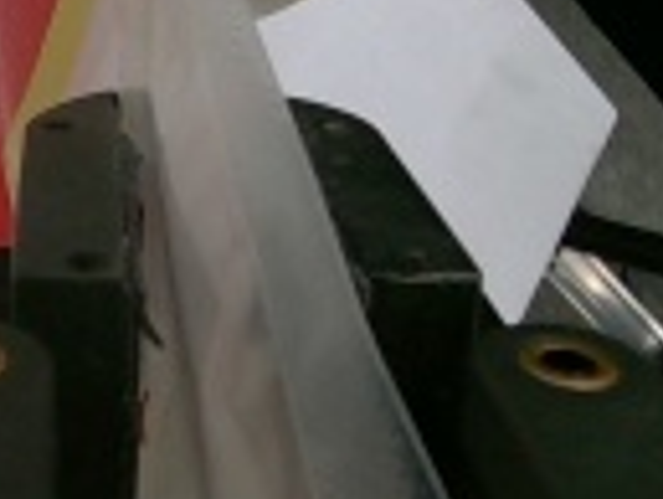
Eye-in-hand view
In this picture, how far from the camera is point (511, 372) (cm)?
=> I'd estimate 7.8 cm.
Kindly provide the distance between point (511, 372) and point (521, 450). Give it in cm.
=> Around 0.8 cm.
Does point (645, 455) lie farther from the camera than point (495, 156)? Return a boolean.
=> False
